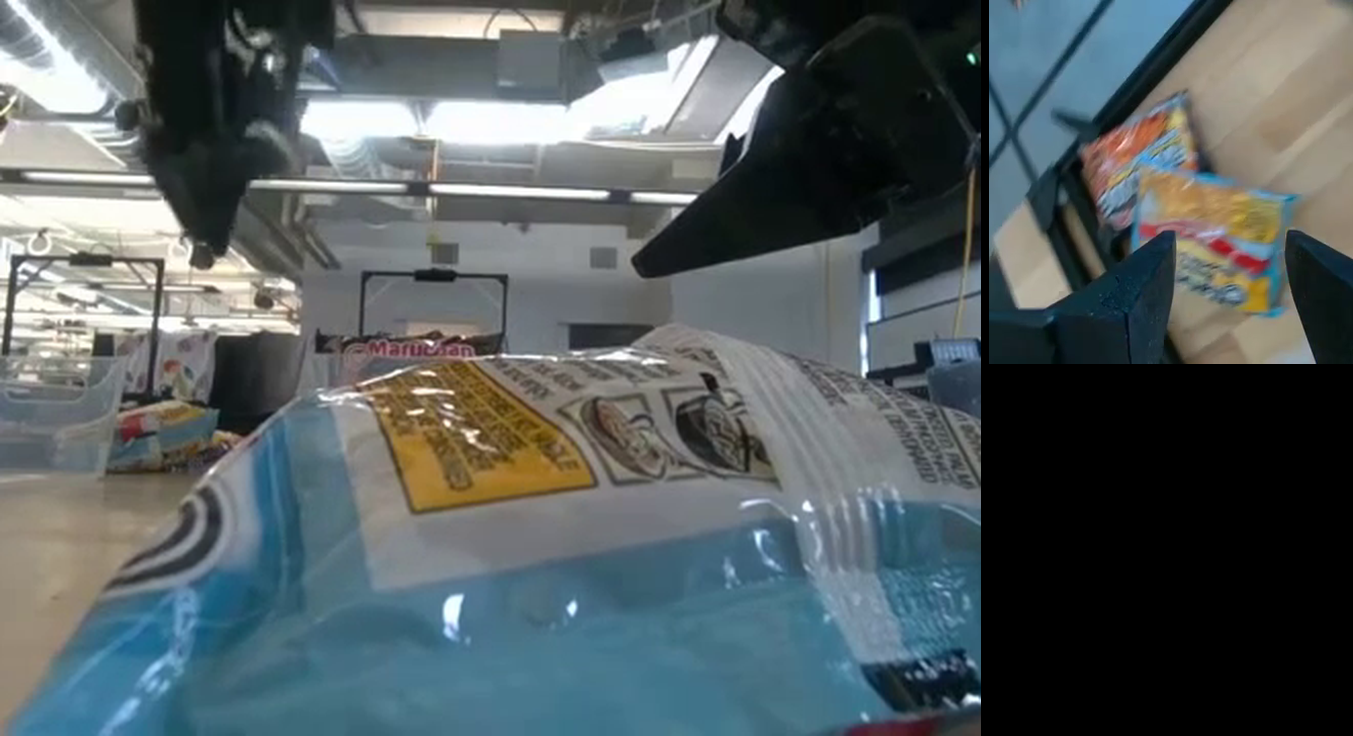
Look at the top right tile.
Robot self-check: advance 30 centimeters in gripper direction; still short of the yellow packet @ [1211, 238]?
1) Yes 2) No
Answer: 2)
